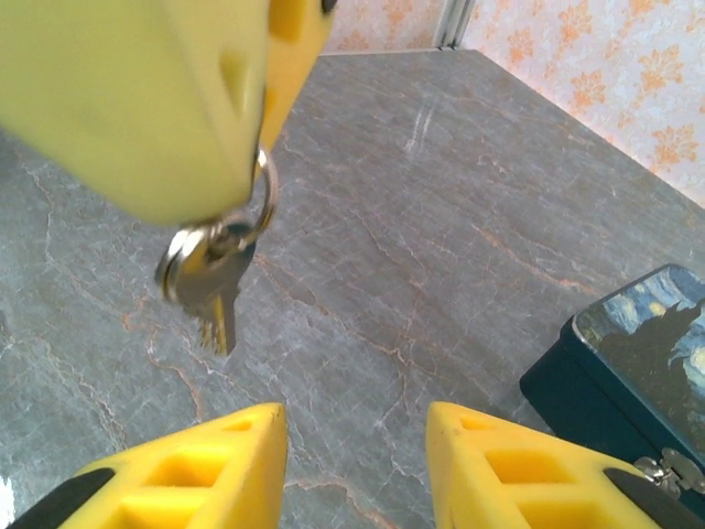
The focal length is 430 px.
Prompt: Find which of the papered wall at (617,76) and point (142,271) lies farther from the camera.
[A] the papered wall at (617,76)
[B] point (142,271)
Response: [A] the papered wall at (617,76)

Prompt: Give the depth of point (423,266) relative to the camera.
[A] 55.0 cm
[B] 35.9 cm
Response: [B] 35.9 cm

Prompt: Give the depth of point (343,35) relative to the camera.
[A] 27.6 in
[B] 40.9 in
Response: [A] 27.6 in

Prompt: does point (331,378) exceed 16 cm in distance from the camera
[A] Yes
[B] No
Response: [A] Yes

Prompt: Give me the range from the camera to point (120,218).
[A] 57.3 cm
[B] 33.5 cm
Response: [B] 33.5 cm

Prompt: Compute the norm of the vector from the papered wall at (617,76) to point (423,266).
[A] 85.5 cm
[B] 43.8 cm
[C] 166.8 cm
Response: [B] 43.8 cm

